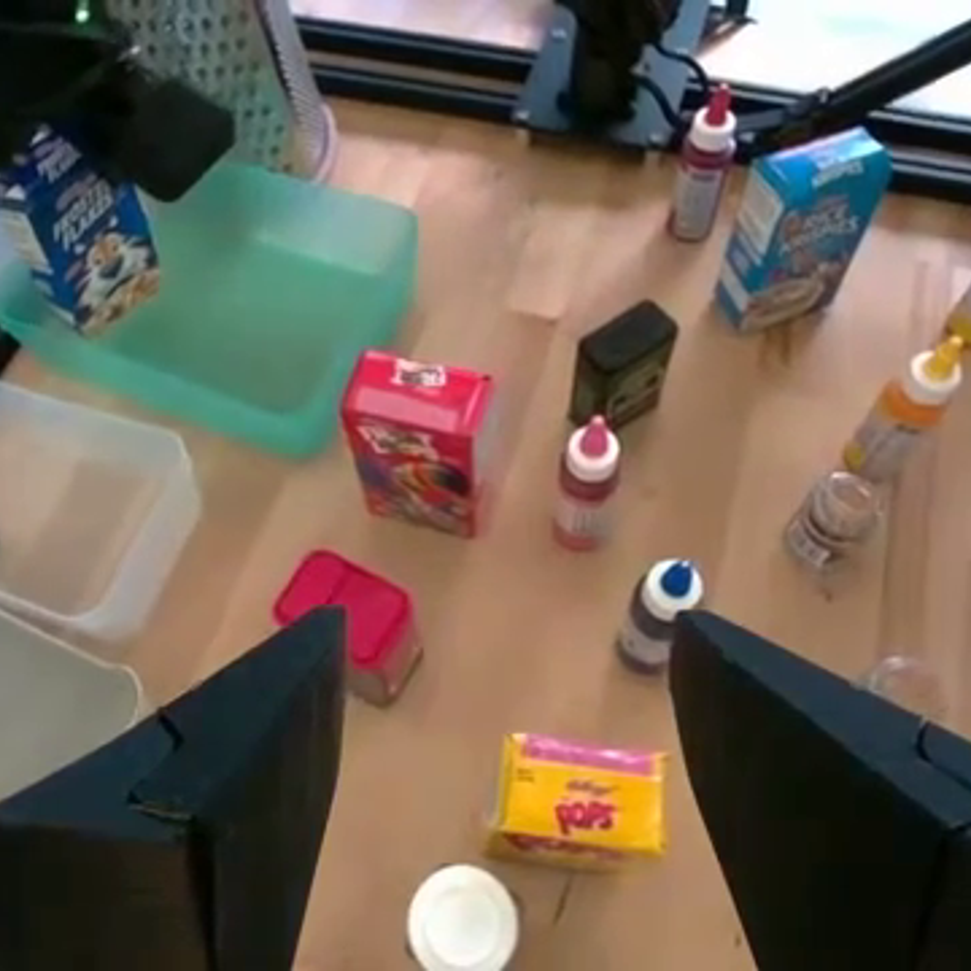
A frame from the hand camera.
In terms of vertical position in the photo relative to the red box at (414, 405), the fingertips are further down.
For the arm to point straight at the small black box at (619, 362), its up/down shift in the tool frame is 0.046 m down.
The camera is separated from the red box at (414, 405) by 0.454 m.
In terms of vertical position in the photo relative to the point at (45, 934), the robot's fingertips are further up.
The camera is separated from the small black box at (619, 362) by 0.511 m.
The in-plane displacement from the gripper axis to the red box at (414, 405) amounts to 0.018 m to the left and 0.056 m down.
